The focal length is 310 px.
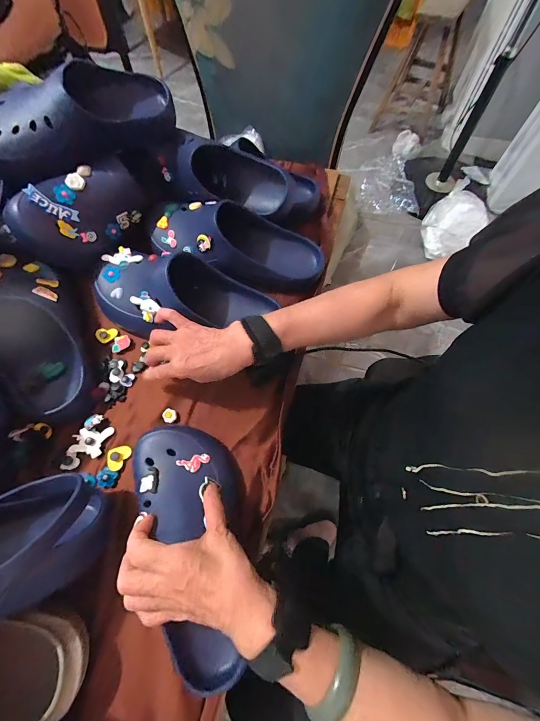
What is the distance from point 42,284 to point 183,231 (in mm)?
223

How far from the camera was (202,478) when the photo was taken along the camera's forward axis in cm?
35.4

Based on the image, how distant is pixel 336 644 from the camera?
25.8 cm

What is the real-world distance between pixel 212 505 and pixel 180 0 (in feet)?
2.706

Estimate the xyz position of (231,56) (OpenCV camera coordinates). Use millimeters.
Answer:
(-75, -582, 588)

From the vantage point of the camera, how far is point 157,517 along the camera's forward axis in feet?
1.061

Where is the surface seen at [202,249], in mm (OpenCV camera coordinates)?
(-104, -171, 470)

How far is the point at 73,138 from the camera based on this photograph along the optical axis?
1.401 feet

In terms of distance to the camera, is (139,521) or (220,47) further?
(220,47)

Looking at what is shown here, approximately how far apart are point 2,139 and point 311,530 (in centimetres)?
96.0

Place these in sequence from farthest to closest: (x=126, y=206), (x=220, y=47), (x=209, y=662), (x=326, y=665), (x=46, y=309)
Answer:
(x=220, y=47)
(x=126, y=206)
(x=46, y=309)
(x=209, y=662)
(x=326, y=665)

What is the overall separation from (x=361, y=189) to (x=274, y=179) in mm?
1070

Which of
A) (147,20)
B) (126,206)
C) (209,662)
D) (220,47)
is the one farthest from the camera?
(147,20)

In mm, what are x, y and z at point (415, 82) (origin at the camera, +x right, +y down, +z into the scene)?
(705, -1347, 1488)

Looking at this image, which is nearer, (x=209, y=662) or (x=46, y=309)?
(x=209, y=662)

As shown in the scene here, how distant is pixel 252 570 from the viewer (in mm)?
278

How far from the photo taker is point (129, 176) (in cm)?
46.0

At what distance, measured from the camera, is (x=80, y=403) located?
41.9 cm

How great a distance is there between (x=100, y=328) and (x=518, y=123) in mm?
2308

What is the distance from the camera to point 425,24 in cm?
122.5

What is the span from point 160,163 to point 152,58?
1.816m

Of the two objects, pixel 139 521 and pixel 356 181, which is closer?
pixel 139 521

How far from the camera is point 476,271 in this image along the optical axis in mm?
272
